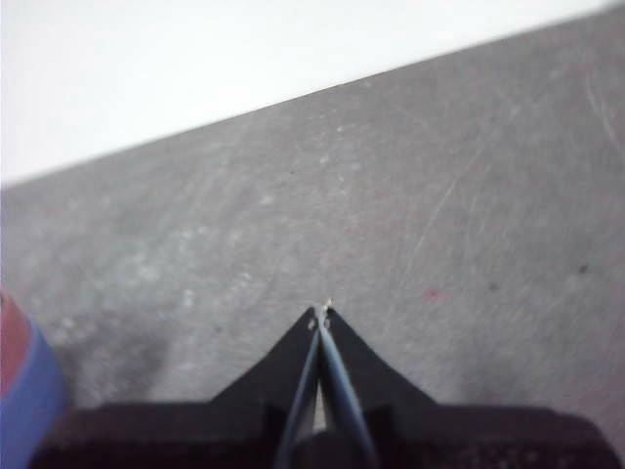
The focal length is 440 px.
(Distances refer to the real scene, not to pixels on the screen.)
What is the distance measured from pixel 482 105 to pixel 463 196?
183mm

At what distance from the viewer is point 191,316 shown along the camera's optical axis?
1.165 feet

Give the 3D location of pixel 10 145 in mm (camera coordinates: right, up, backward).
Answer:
(-588, 167, -837)

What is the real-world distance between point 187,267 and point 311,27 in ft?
1.518

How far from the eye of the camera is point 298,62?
722 mm

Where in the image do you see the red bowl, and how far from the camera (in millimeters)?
(12, 337), 242 millimeters

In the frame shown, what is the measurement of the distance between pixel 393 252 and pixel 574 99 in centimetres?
26.7

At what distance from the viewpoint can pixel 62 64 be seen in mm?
748

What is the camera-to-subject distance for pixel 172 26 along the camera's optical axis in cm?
70.5

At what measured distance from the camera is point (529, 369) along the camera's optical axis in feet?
0.754

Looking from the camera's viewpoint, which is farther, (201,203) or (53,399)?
(201,203)

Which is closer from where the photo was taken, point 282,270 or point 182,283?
point 282,270

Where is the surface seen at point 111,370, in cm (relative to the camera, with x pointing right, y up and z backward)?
(-15.7, -10.4, -33.3)

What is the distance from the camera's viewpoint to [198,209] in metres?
0.511

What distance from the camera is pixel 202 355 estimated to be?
31.5 cm

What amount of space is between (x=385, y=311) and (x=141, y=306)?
0.733 feet

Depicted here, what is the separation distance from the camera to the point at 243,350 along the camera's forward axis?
306 millimetres
